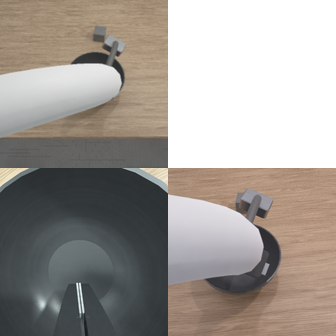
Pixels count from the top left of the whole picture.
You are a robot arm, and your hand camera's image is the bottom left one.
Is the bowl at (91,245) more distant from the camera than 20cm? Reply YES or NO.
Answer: NO.
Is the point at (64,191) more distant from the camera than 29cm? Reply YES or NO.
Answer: NO.
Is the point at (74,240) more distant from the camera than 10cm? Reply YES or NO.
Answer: YES.
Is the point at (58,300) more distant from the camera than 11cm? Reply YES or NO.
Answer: YES.
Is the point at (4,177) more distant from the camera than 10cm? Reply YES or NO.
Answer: YES.
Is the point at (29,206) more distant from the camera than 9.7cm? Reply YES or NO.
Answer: YES.
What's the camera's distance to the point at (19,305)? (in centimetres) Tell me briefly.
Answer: 16.0cm, roughly.
